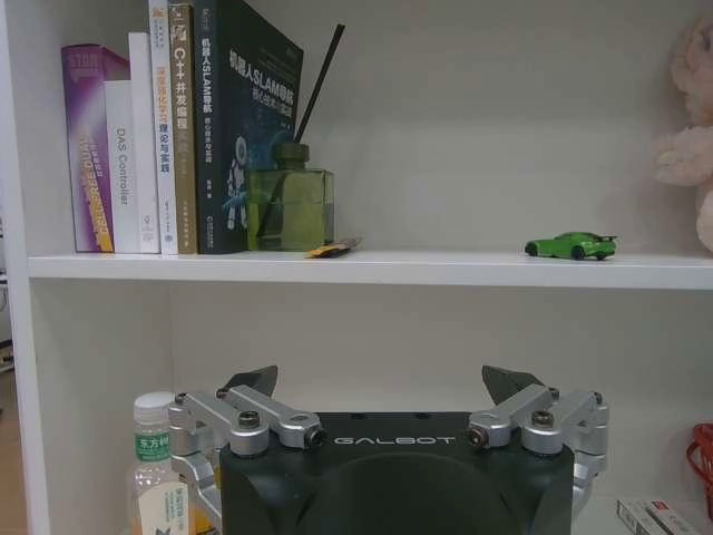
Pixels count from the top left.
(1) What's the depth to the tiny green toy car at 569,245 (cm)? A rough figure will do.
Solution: approximately 39 cm
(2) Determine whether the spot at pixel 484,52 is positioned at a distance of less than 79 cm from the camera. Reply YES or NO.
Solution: YES
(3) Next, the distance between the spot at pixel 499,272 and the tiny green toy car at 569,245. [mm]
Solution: approximately 90 mm
